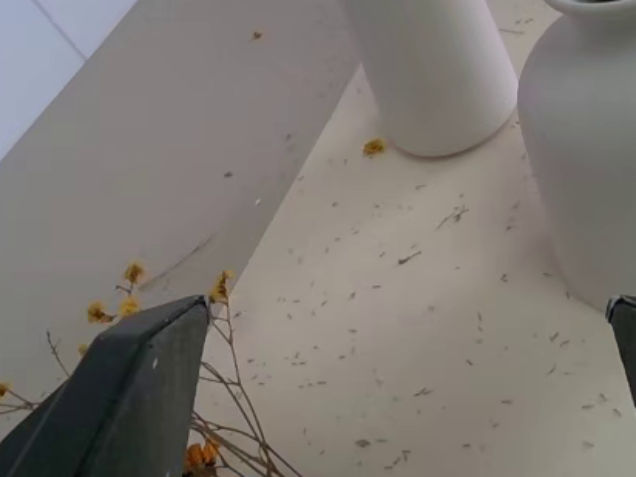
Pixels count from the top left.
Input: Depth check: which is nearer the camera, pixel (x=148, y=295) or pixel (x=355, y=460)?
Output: Should be pixel (x=355, y=460).
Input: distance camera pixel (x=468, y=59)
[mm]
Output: Close to 311 millimeters.
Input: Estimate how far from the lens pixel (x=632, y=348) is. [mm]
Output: Estimated at 94 millimeters.
